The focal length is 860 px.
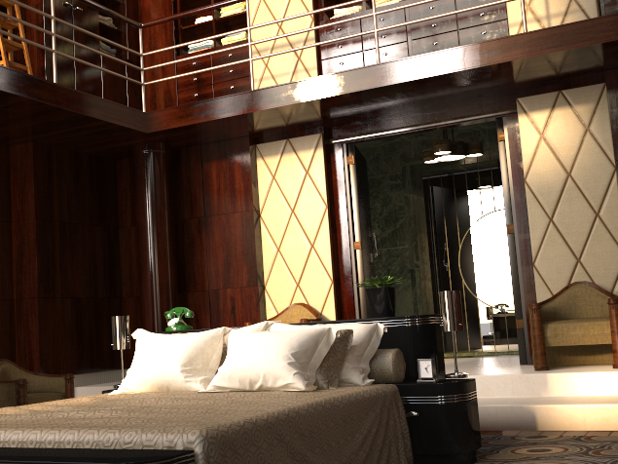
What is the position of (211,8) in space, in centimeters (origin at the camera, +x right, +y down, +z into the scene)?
(-74, -169, 649)

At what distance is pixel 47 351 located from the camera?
6489mm

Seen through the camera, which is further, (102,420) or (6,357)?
(6,357)

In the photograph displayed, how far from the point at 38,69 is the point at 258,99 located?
1.78 metres

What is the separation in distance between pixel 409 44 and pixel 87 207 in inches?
115

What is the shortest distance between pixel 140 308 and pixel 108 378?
732 mm

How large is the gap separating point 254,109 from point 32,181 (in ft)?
6.04

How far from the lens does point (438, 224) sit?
8363 mm

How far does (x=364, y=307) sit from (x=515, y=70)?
7.03ft

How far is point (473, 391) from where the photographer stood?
3.88m

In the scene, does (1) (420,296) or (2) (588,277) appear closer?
(2) (588,277)

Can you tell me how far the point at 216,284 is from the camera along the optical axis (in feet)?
23.0

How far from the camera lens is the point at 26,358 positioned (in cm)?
645

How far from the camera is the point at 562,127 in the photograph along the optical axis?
6.06m

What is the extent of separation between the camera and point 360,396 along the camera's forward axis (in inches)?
134

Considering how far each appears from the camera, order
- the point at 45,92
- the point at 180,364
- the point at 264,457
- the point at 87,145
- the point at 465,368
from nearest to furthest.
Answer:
the point at 264,457, the point at 180,364, the point at 45,92, the point at 465,368, the point at 87,145

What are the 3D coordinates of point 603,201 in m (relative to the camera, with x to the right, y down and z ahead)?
(1.96, -0.21, 5.93)

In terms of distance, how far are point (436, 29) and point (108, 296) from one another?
3.43 m

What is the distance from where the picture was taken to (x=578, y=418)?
187 inches

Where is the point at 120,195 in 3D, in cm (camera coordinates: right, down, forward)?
(-166, -32, 749)

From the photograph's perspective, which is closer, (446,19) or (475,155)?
(446,19)

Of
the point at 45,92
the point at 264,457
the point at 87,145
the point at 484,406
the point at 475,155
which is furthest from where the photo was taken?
the point at 475,155

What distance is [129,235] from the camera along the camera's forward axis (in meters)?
7.41
